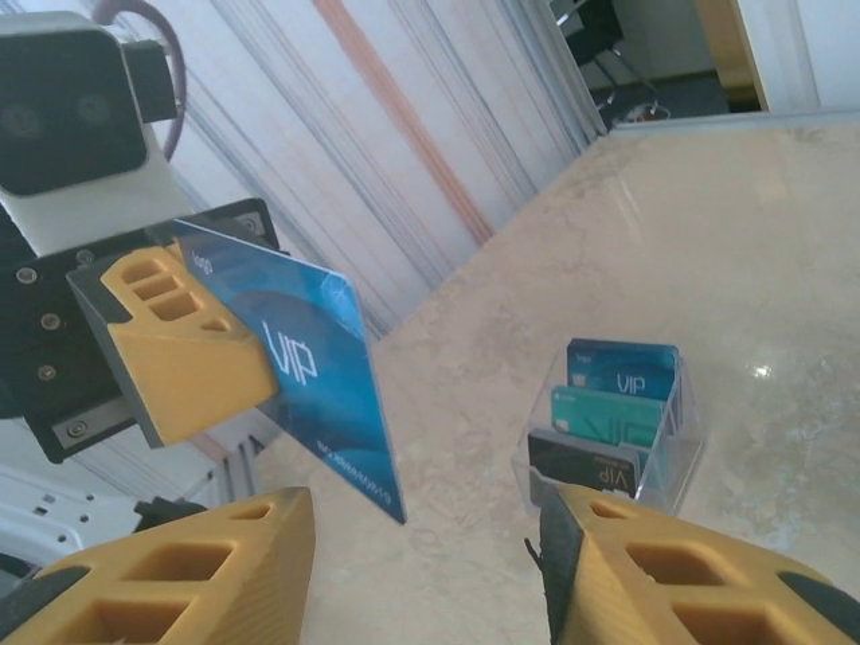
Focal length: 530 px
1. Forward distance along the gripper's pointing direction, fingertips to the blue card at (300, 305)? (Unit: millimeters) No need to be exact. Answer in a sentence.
The fingertips would draw level with the blue card at (300, 305) after a forward move of 23 millimeters.
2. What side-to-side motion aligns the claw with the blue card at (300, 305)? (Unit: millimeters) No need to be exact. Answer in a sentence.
The lateral shift required before the jaws line up with the blue card at (300, 305) is 25 millimeters to the left.
